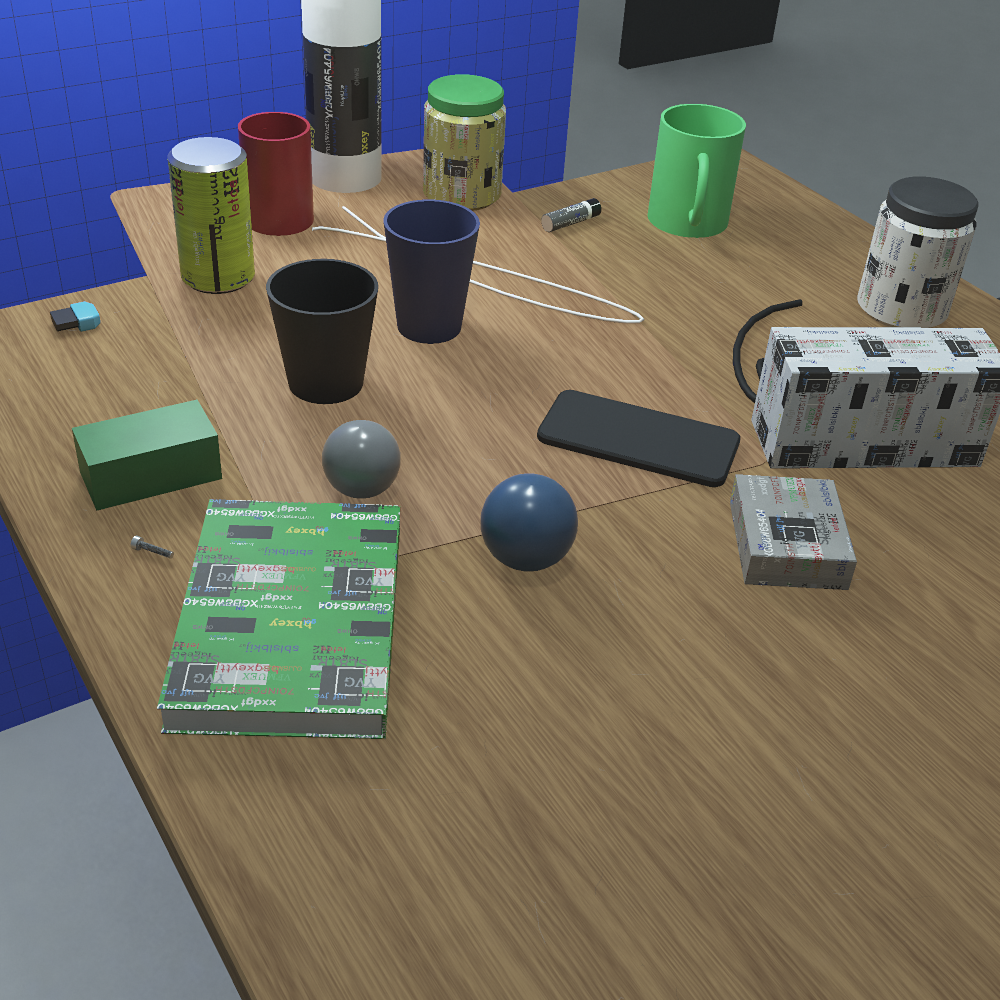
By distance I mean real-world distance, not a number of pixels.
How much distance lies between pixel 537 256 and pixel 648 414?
28.1cm

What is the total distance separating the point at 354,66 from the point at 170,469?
518 millimetres

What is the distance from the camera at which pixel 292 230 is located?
1255 millimetres

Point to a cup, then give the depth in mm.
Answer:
(430, 266), 1060 mm

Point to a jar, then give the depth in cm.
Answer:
[464,141], 126.2 cm

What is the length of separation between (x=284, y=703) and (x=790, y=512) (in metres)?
0.384

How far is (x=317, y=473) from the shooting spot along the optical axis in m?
0.970

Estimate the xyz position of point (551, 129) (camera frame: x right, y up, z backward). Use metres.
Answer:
(0.070, 0.502, -1.766)

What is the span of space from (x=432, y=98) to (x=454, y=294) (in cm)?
27.5

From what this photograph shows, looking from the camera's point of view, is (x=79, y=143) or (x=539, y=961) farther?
(x=79, y=143)

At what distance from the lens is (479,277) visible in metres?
1.212

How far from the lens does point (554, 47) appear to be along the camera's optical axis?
169.3cm

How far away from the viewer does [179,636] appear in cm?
80.0

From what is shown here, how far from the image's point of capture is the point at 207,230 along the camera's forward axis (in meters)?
1.119

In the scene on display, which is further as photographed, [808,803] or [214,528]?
[214,528]

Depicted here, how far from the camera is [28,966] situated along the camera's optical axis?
1.569 metres

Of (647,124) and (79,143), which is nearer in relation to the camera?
(79,143)

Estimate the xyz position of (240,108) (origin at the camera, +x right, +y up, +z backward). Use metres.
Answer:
(-0.300, 0.453, -1.506)

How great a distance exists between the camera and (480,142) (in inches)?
49.86
